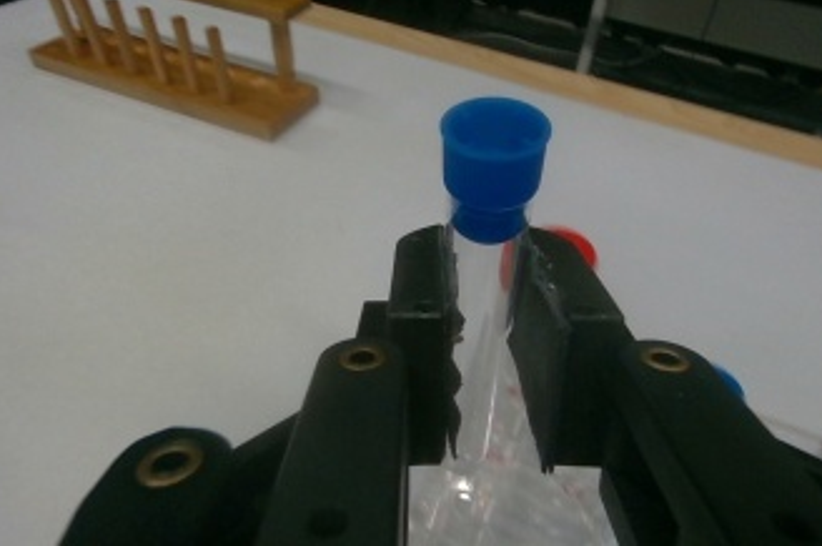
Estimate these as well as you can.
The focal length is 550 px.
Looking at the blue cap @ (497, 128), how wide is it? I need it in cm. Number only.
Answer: 1.3
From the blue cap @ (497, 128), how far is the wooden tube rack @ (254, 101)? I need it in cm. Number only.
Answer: 37.9
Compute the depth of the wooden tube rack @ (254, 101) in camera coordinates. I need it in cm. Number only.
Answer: 41.2
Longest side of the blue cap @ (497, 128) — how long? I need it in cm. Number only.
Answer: 2.0
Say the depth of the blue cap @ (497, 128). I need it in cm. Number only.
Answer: 7.3
